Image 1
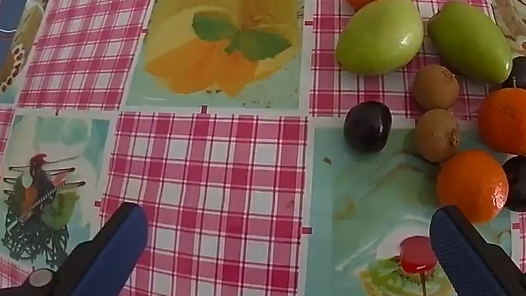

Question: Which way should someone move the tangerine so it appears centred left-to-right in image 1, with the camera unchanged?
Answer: left

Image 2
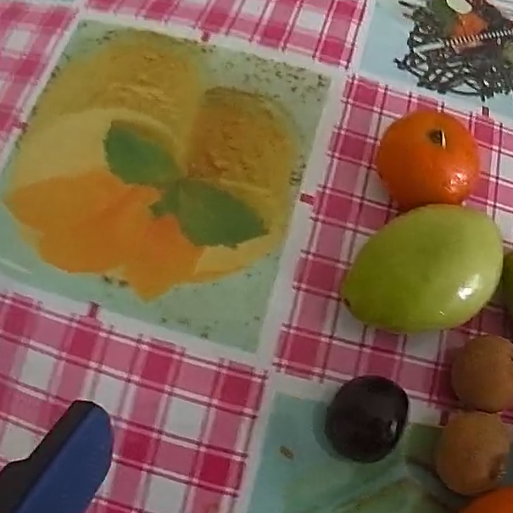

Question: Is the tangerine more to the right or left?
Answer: right

